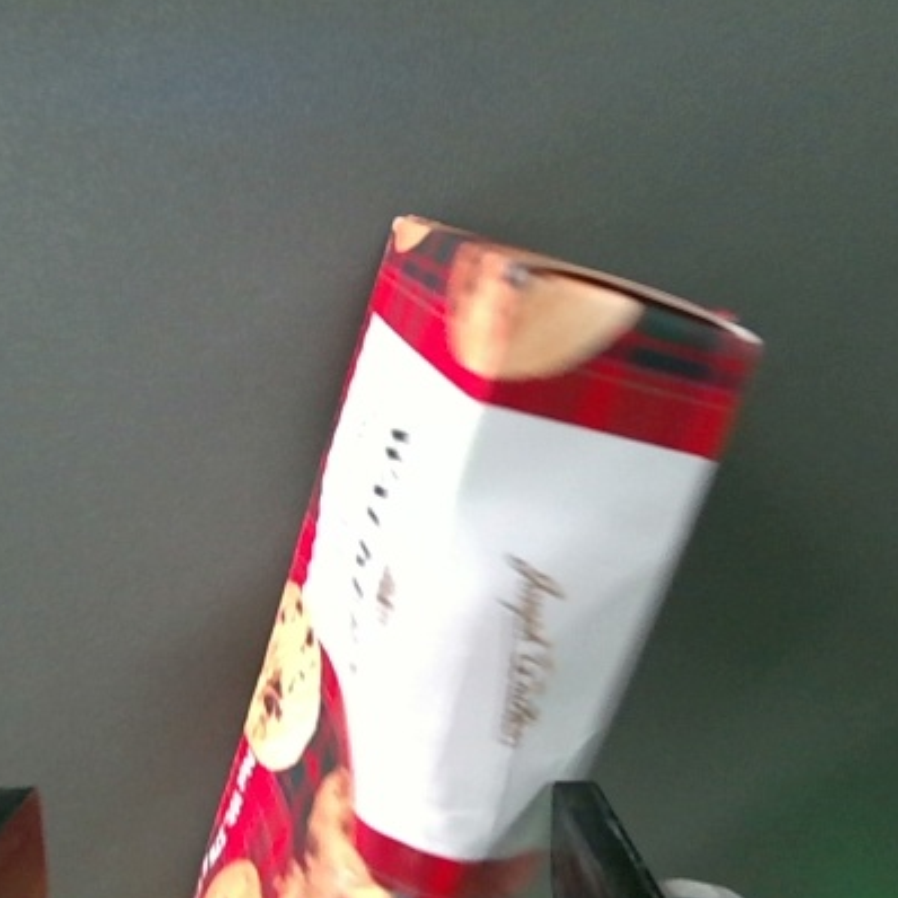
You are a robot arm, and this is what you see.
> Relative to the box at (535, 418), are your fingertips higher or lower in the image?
The fingertips are lower in the image.
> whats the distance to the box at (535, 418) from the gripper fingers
Close to 3.4 in.
